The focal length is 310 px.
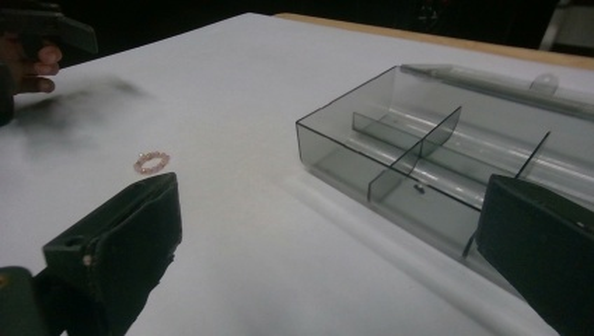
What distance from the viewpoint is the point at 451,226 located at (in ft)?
0.49

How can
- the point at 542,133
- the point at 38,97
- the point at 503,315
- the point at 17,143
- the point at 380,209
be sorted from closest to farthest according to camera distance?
1. the point at 503,315
2. the point at 380,209
3. the point at 542,133
4. the point at 17,143
5. the point at 38,97

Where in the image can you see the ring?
(152, 163)

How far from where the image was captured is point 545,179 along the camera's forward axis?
20.7 cm

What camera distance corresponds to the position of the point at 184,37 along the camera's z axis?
56.0 cm

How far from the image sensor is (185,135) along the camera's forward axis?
11.47 inches

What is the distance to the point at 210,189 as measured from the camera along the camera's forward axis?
229 mm

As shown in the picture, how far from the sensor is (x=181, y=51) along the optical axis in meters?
0.49

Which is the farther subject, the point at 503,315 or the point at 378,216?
the point at 378,216

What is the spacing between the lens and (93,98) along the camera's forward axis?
0.38m

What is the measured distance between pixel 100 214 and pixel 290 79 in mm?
332

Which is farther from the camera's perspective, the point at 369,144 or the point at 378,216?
the point at 369,144

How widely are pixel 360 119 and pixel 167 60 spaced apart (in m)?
0.35

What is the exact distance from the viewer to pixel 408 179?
15.4 centimetres

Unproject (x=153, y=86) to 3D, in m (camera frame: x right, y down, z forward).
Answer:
(-0.184, -0.105, 0.389)

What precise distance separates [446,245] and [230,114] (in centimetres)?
23.5

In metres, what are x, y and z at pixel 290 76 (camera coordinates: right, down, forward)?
(-0.007, -0.113, 0.377)

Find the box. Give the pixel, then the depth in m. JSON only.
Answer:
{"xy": [449, 161], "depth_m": 0.222}

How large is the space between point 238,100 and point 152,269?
0.29m
